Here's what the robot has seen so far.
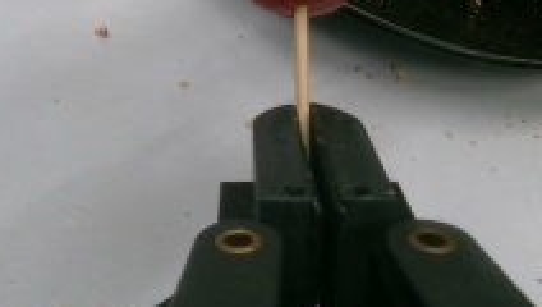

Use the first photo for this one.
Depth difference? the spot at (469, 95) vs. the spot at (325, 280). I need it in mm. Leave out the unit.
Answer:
105
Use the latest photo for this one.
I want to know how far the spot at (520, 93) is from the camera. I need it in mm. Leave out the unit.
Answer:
193
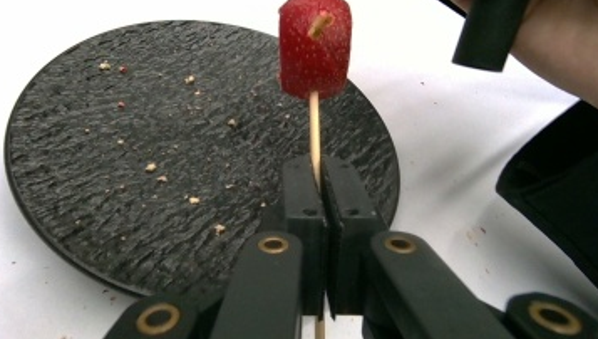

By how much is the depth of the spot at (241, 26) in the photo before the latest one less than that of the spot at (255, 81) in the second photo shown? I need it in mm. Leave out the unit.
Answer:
67
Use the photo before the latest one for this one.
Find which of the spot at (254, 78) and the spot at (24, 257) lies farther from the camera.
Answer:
spot at (254, 78)
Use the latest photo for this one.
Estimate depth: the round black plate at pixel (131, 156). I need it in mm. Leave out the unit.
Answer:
184
